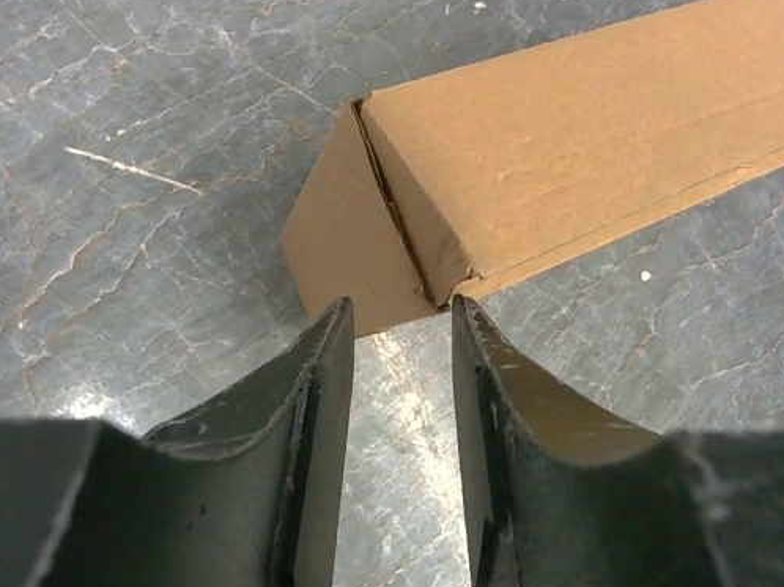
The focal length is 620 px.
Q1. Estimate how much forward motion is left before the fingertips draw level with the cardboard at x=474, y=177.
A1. 1.1 in

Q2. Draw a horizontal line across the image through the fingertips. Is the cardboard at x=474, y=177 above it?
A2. yes

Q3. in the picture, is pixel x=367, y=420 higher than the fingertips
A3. no

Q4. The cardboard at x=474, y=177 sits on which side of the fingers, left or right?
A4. right

